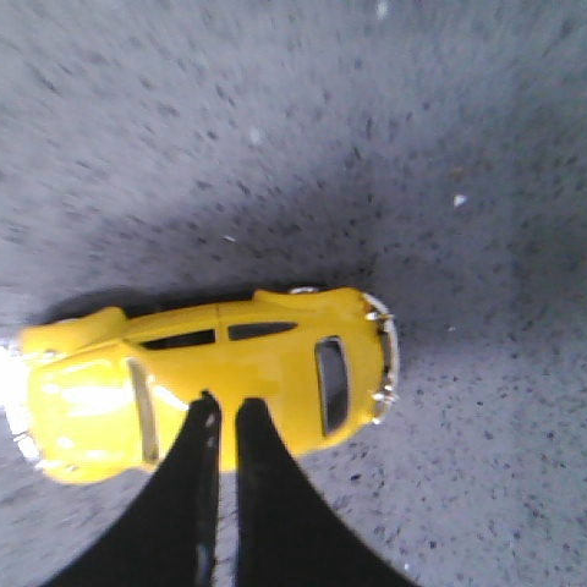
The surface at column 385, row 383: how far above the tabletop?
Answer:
2.1 cm
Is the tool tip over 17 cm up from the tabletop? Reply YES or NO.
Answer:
NO
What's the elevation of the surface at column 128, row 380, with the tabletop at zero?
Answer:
3.2 cm
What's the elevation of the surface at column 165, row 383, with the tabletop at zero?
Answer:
3.4 cm
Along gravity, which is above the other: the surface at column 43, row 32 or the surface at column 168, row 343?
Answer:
The surface at column 168, row 343
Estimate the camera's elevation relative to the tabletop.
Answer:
18.2 cm
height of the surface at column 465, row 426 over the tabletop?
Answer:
0.0 cm
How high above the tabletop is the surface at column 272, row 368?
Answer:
3.3 cm
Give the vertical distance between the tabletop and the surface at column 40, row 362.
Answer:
2.3 cm
